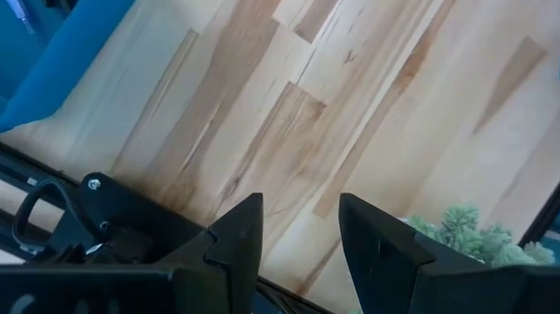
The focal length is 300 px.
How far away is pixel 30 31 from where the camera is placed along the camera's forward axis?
245 millimetres

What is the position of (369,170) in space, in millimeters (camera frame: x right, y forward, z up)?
(92, 301, -13)

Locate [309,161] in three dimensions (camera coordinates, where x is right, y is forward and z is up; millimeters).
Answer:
(29, 293, -4)

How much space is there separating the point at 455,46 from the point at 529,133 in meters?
0.13

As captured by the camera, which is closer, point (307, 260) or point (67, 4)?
point (67, 4)

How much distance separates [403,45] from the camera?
11.27 inches

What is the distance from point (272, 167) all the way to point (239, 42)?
0.397 ft

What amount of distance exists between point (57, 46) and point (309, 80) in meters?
0.20

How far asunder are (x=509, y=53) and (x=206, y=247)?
0.37m

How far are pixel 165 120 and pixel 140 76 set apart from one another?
4.4 centimetres

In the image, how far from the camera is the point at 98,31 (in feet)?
0.76

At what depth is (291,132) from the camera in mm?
287

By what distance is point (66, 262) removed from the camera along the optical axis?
158 millimetres

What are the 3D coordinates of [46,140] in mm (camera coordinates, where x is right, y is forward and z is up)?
(-210, 262, 15)

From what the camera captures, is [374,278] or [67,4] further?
[67,4]

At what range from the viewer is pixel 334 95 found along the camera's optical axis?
286 mm

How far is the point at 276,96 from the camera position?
0.28 meters

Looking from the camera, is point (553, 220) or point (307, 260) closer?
point (307, 260)

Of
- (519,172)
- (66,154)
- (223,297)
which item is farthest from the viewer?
(519,172)

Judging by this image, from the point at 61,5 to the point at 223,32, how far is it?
13.5cm

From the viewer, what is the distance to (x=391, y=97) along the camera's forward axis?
0.29 metres

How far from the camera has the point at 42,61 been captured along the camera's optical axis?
18.9 cm

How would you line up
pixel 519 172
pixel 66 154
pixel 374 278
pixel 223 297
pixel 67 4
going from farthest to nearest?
pixel 519 172 → pixel 66 154 → pixel 67 4 → pixel 374 278 → pixel 223 297
